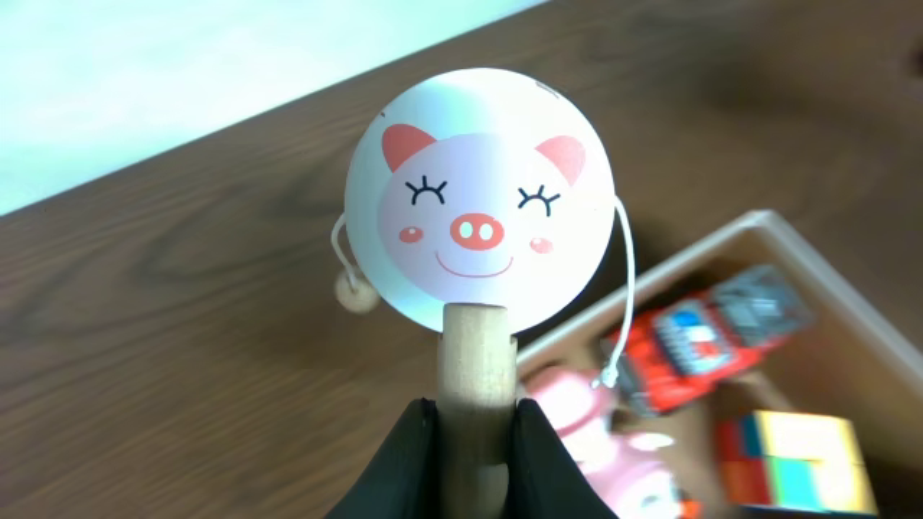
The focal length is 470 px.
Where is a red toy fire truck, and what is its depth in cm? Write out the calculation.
Pixel: (703, 339)
Edge pixels: (618, 380), (796, 296)
Size in the image = sqrt((796 - 618)^2 + (380 - 296)^2) = 197 px
Real size: about 11.2 cm
Depth = focal length * real size / size in the image = 470 * 11.2 / 197 = 26.7 cm
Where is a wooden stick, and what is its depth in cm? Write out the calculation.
Pixel: (476, 401)
Edge pixels: (438, 410), (512, 413)
Size in the image = sqrt((512 - 438)^2 + (413 - 410)^2) = 74 px
Real size: about 1.3 cm
Depth = focal length * real size / size in the image = 470 * 1.3 / 74 = 8.3 cm
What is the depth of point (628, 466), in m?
0.257
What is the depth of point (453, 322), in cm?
8.3
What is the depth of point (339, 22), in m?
0.389
